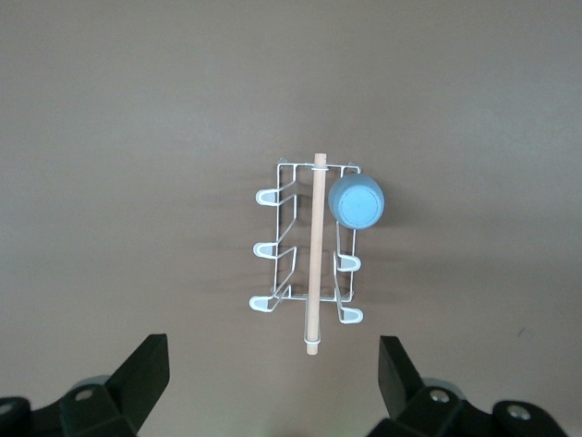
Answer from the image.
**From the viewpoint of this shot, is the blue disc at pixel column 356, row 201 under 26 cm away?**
No

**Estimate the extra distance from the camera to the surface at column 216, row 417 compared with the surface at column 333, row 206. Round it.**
21 cm

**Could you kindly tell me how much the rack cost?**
Sorry, the photo can't show its price.

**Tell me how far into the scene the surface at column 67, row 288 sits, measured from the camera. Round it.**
65 cm

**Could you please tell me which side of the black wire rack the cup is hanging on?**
The rack is white; the right side.

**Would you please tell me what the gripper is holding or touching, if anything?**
Nothing; the gripper is empty.

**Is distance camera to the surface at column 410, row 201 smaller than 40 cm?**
No

